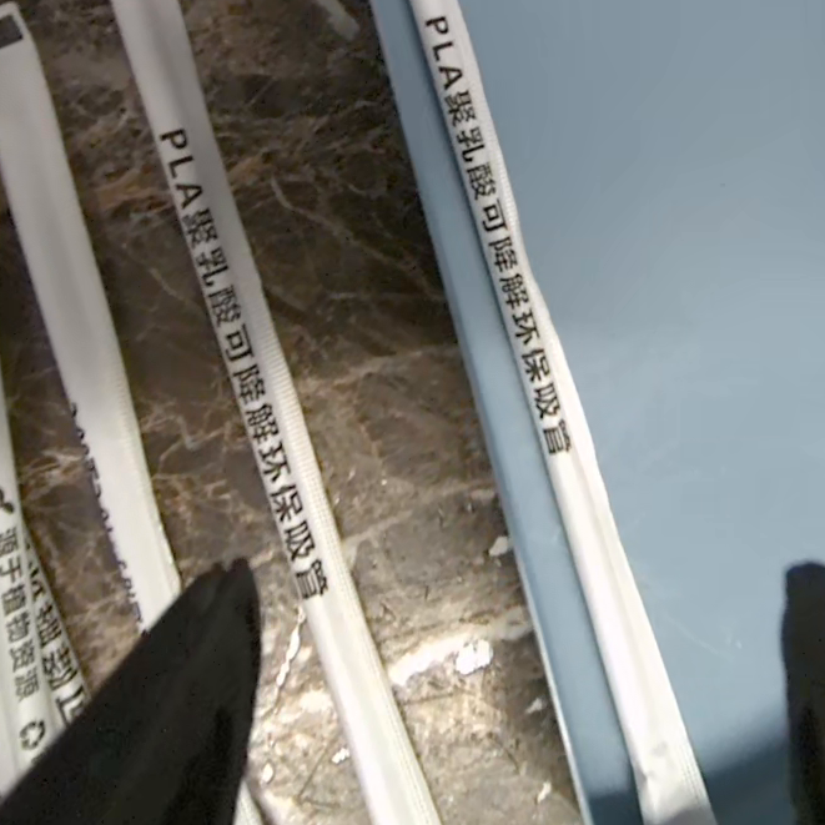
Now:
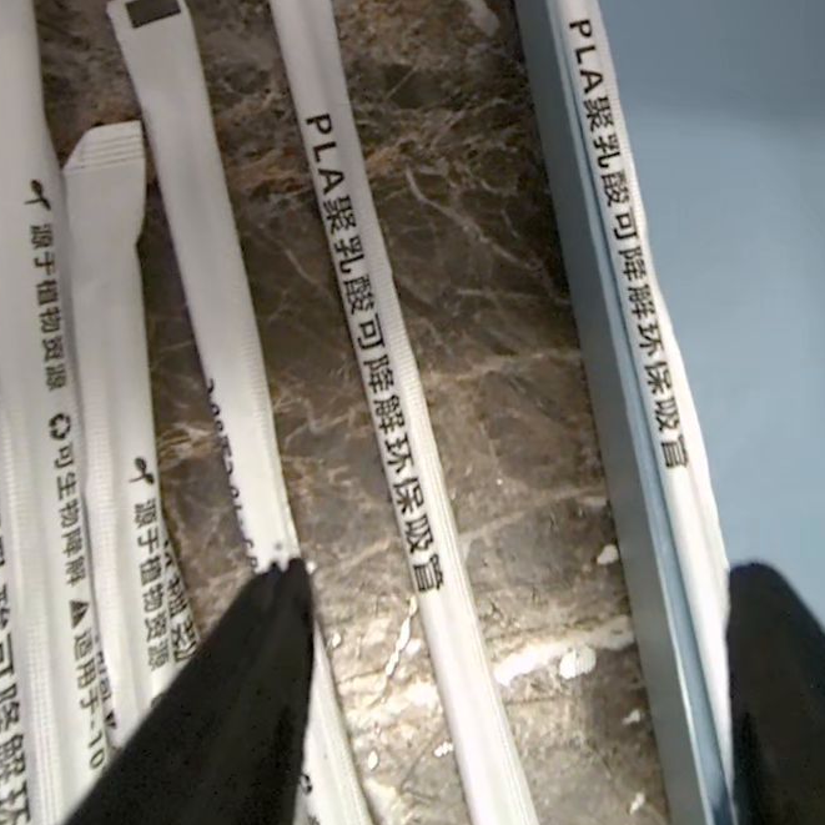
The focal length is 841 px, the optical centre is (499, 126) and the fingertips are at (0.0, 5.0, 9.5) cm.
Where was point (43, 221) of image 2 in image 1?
out of view
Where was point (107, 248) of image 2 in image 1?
out of view
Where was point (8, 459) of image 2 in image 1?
out of view
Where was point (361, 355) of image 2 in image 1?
[230, 366]
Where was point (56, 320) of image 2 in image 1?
out of view
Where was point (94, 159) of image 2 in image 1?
out of view
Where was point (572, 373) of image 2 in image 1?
[453, 369]
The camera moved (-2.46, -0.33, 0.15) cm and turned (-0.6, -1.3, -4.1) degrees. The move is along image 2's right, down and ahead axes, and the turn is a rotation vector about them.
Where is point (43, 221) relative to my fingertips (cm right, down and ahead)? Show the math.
In image 1: out of view, so can't triangulate
Depth by eye ≈ 14.5 cm
Right of the camera = (x − centre x) × depth / focal length = (43 − 499) × 14.5 / 841 = -7.9 cm
Down from the camera = (y − centre y) × depth / focal length = (221 − 126) × 14.5 / 841 = 1.6 cm
Offset = (right, down, depth) − fingertips = (-7.9, 1.6, 14.5) − (0.0, 5.0, 9.5) = (-7.9, -3.4, 5.0) cm
Would the fingertips close on that exact spot? no
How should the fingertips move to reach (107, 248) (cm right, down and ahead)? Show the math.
In image 1: out of view, so can't triangulate
Depth by eye ≈ 14.9 cm
Right of the camera ≈ -6.9 cm
Down from the camera ≈ 2.0 cm
Offset = (right, down, depth) − fingertips = (-6.9, 2.0, 14.9) − (0.0, 5.0, 9.5) = (-6.9, -3.0, 5.4) cm
Would the fingertips close on that exact spot? no
